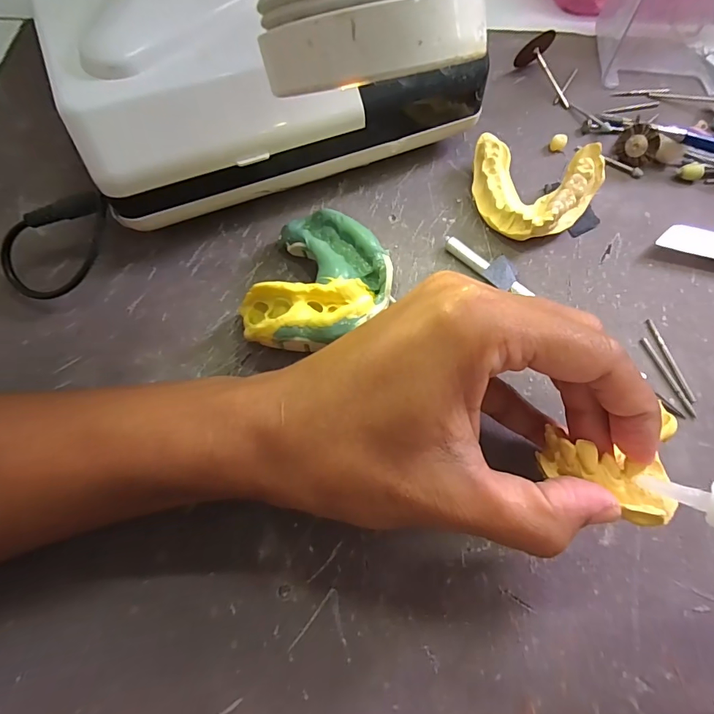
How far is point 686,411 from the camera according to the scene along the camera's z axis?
0.619ft

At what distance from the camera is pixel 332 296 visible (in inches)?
7.15

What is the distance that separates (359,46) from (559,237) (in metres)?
0.174

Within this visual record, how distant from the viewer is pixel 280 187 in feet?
0.705

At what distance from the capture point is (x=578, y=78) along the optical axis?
266 mm

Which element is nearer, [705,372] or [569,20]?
[705,372]

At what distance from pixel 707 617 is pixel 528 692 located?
7.8 centimetres

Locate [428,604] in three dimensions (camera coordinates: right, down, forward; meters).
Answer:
(0.028, 0.092, 0.167)

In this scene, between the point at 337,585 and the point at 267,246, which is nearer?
the point at 337,585

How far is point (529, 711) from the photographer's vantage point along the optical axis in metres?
0.156

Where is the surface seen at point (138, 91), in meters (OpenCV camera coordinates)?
(-0.088, -0.110, 0.175)

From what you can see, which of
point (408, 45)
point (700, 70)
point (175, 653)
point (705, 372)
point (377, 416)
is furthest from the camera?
point (700, 70)

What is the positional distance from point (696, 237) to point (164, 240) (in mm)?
283

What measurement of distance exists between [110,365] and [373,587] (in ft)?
0.485

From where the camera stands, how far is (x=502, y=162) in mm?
222

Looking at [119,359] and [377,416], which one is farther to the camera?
[119,359]

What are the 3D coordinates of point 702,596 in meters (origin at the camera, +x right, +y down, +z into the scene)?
(0.139, 0.095, 0.166)

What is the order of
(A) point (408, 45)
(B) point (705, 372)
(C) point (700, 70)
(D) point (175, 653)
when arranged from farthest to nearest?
1. (C) point (700, 70)
2. (B) point (705, 372)
3. (D) point (175, 653)
4. (A) point (408, 45)

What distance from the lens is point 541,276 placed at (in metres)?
0.215

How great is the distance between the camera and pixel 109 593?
169mm

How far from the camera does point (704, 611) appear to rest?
0.539 feet

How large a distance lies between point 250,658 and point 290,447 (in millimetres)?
87

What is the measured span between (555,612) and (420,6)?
20.2cm
